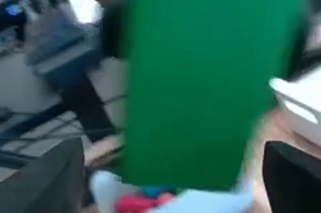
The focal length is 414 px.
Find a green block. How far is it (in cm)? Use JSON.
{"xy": [220, 40], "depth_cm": 8.0}
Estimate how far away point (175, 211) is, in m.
0.49
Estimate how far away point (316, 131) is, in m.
0.56
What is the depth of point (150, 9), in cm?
7.9
